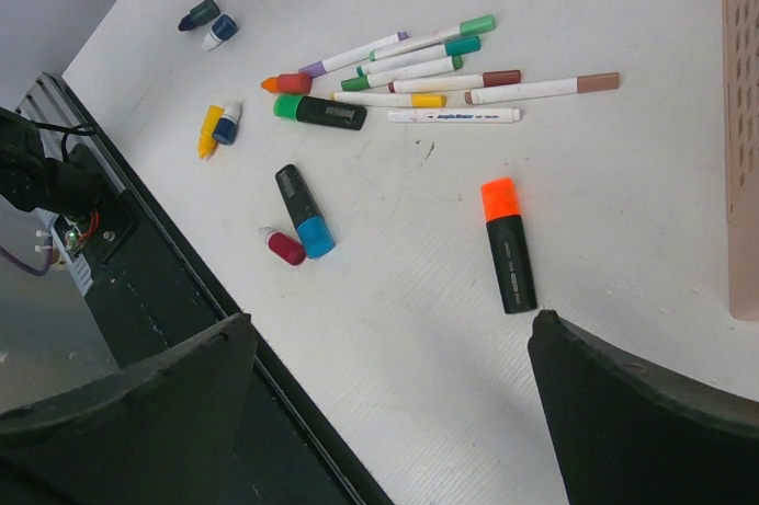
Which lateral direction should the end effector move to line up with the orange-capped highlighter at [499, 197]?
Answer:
right
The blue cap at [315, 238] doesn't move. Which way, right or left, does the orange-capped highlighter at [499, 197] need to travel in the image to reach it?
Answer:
left
